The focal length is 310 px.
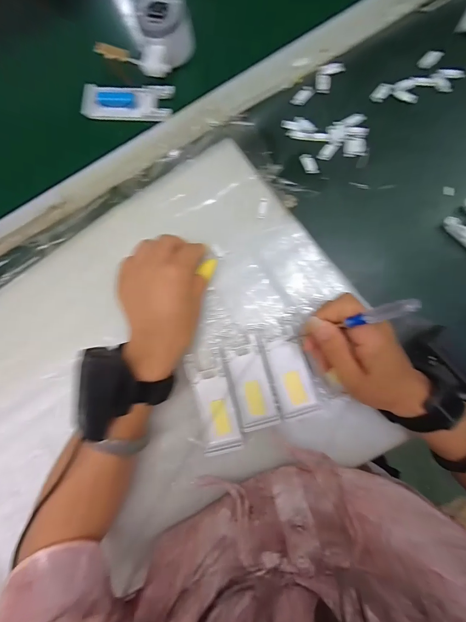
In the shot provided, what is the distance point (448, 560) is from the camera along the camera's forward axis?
20.3 centimetres

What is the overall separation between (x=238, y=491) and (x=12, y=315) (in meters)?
0.325

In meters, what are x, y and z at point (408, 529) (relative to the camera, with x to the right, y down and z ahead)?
(0.129, 0.160, 0.224)

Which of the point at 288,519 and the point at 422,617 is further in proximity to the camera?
the point at 288,519

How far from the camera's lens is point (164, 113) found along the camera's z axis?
0.370 m

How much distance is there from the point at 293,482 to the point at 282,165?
338 mm

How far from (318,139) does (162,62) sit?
201 millimetres

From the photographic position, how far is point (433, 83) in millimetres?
354

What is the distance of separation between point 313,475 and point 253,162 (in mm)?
339

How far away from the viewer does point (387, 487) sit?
0.257 meters

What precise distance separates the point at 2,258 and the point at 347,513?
45.0cm

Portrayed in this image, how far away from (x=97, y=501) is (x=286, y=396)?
0.202 meters

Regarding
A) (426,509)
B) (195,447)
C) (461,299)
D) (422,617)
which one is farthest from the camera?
(461,299)

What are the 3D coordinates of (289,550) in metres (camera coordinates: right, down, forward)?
(0.045, 0.192, 0.245)

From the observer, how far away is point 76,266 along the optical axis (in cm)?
37.0

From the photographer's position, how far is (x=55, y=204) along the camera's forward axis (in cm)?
37.0

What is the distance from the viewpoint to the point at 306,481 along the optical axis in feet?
0.925

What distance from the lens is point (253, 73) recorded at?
0.361 meters

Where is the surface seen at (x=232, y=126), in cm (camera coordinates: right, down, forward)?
(-0.1, -21.7, 36.1)

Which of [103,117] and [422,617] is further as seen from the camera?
[103,117]

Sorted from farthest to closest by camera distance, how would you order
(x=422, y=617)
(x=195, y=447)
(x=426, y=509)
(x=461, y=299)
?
1. (x=461, y=299)
2. (x=195, y=447)
3. (x=426, y=509)
4. (x=422, y=617)

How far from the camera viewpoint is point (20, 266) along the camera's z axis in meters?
0.369

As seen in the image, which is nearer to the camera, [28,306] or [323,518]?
[323,518]
